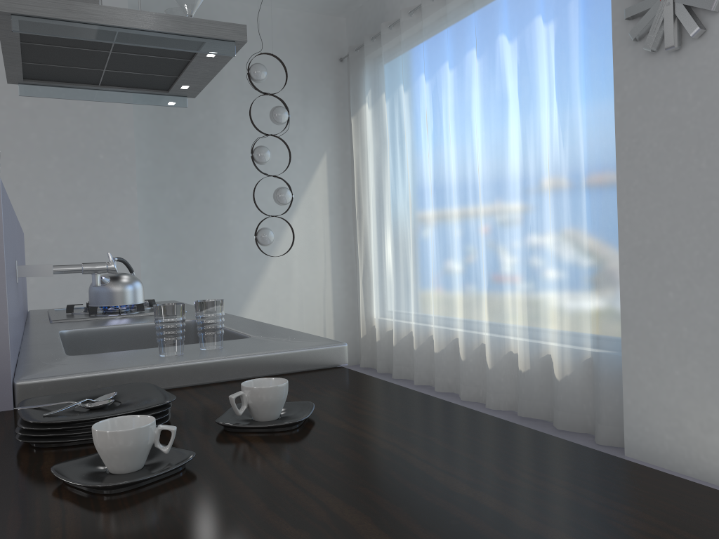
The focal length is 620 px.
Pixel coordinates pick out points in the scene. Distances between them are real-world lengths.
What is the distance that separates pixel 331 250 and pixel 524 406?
2.76m

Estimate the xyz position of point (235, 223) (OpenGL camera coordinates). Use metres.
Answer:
(-1.14, 0.42, -5.75)

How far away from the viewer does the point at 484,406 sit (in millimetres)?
4467

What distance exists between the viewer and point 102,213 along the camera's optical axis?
443 centimetres

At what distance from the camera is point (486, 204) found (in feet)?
14.0

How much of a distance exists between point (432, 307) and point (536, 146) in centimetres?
159

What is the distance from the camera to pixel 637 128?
314 centimetres

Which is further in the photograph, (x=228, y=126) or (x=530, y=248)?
(x=228, y=126)

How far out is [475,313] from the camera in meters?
4.52

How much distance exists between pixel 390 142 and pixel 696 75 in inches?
112

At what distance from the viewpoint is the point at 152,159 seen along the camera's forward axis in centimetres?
541

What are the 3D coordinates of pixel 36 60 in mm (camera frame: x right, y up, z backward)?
(-1426, 925, -2747)

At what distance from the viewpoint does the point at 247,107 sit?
5.80m

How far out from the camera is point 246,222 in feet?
19.0

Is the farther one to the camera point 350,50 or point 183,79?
point 350,50

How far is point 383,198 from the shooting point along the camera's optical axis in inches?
223

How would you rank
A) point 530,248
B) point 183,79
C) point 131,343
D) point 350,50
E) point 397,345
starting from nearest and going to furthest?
point 131,343, point 183,79, point 530,248, point 397,345, point 350,50

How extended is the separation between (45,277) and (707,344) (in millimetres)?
4010

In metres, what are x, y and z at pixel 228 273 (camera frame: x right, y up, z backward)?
(-1.20, -0.04, -5.72)

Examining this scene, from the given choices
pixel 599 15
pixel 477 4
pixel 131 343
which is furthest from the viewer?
pixel 477 4

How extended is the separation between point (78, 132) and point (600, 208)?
347cm

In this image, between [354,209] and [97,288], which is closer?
[97,288]

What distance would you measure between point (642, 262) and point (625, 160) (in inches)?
21.1
